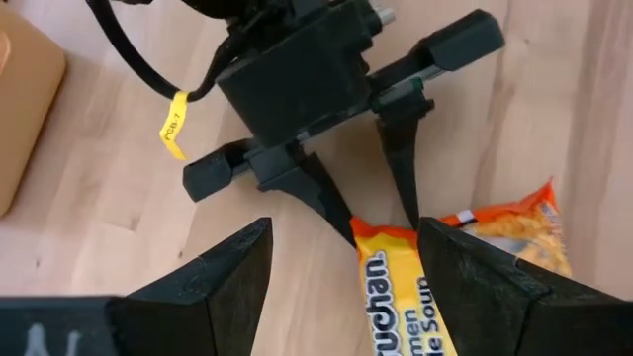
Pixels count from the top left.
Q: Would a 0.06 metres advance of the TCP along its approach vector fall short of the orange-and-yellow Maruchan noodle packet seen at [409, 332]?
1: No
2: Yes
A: 1: No
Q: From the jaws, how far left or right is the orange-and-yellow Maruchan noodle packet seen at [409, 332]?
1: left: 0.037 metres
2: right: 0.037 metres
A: 2: right: 0.037 metres
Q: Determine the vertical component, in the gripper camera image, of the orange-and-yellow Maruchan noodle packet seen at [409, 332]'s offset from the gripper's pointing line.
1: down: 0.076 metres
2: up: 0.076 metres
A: 1: down: 0.076 metres
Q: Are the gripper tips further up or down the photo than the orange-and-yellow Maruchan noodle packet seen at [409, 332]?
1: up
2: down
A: 1: up
